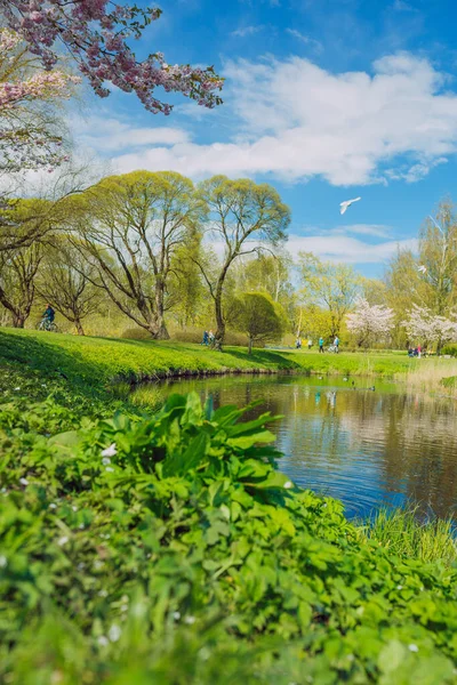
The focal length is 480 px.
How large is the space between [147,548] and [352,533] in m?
2.42

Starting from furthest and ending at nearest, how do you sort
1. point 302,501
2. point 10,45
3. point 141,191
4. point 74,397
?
point 141,191 → point 10,45 → point 74,397 → point 302,501

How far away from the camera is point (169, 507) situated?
247cm

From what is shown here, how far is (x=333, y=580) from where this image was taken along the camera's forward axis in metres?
2.23

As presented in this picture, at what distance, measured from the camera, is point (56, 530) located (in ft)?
6.73

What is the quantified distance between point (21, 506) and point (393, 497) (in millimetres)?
6730

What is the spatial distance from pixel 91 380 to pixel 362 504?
8.55 meters

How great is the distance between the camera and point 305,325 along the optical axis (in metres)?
61.2

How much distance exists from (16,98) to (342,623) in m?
16.0

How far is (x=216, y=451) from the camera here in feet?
9.10

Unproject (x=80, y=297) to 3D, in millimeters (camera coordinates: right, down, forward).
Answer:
(-11135, -3396, 35906)

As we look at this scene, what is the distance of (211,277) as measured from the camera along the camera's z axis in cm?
3894

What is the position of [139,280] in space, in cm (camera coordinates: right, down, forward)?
(-633, -445, 3412)

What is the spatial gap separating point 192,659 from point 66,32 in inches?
290

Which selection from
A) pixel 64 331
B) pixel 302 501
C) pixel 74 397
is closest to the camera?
pixel 302 501

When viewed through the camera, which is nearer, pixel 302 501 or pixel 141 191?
pixel 302 501

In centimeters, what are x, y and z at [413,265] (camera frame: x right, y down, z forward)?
(1855, -775, 4797)

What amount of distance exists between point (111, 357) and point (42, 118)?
919 cm

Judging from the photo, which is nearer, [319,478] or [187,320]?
[319,478]

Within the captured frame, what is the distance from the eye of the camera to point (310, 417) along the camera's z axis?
14.7m

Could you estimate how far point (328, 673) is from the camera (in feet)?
4.89

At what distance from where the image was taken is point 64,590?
5.81 ft

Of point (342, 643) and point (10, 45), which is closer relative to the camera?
point (342, 643)
